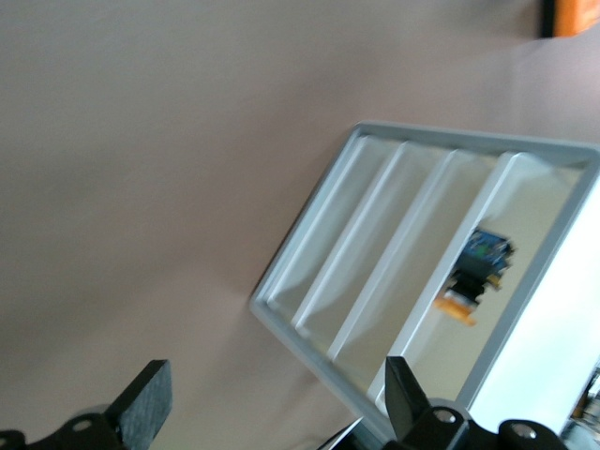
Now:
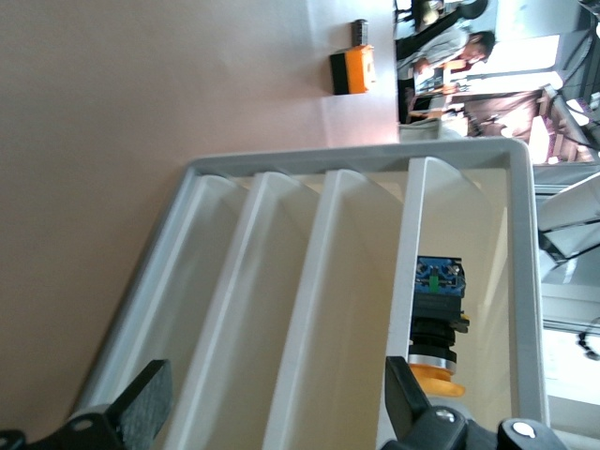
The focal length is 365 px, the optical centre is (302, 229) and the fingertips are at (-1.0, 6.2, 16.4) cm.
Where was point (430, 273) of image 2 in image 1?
[481, 243]
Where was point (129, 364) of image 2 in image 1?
[289, 265]
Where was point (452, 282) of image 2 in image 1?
[492, 254]
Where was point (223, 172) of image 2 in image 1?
[379, 134]
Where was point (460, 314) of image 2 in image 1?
[487, 276]
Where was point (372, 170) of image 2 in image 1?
[481, 152]
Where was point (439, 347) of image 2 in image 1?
[468, 291]
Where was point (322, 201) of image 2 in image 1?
[431, 173]
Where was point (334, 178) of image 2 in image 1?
[445, 158]
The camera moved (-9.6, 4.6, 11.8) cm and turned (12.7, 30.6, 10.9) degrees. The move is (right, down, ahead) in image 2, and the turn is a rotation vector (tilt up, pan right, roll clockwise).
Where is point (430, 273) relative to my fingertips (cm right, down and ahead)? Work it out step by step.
In image 1: (481, 243)
Lens distortion: small
With the camera's turn undone = (481, 243) rotated by (-12.7, -30.6, -10.9) degrees = (282, 308)
Disparity in x = 282 - 430 = -148 px
Pixels from centre = 282 - 302 = -20 px
Depth = (focal length × move right - pixels from centre × move ahead) / disparity = (365 × (-9.6) - (-20) × 11.8) / (-148) = (-3504 - (-236)) / (-148) = -3268 / (-148) = 22.1 cm
Right of the camera = (x - centre x) × depth / focal length = (430 - 302) × 22.1 / 365 = 7.8 cm
Down from the camera = (y - centre y) × depth / focal length = (273 - 229) × 22.1 / 365 = 2.7 cm
Offset = (right, down, depth) - fingertips = (7.8, 2.7, 22.1) - (-1.0, 6.2, 16.4) = (8.8, -3.5, 5.7) cm
Between the fingers? no
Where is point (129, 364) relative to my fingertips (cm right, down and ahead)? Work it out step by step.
In image 1: (289, 265)
Lens distortion: too large to triangulate
Depth by eye ≈ 27.1 cm
Right of the camera ≈ -13.0 cm
Down from the camera ≈ 10.2 cm
Offset = (right, down, depth) - fingertips = (-13.0, 10.2, 27.1) - (-1.0, 6.2, 16.4) = (-12.0, 4.0, 10.7) cm
Between the fingers? no
